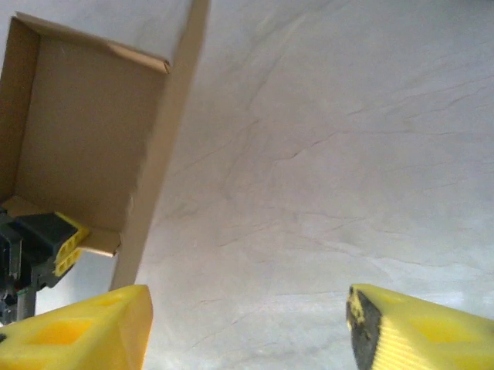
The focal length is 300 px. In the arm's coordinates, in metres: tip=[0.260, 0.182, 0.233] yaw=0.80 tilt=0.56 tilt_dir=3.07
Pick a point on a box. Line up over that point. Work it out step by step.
Box: at (91, 104)
Spot straight below the gripper: (331, 213)
Error right in the picture ≈ -0.250 m
Error up in the picture ≈ 0.118 m
Picture right, in the arm's axes = (cos(yaw), sin(yaw)) = (cos(0.80), sin(0.80)) = (0.697, 0.717)
Picture up, in the arm's axes = (-sin(yaw), cos(yaw)) = (-0.717, 0.697)
Move = error right × picture right + error up × picture up = -0.250 × (0.697, 0.717) + 0.118 × (-0.717, 0.697) = (-0.259, -0.097) m
Target = tip + move = (0.260, 0.182) + (-0.259, -0.097) = (0.001, 0.085) m
Distance to move = √((-0.259)² + (-0.097)²) = 0.277 m
Lined up before the move (within 0.02 m)? 0.277 ≥ 0.02, so no
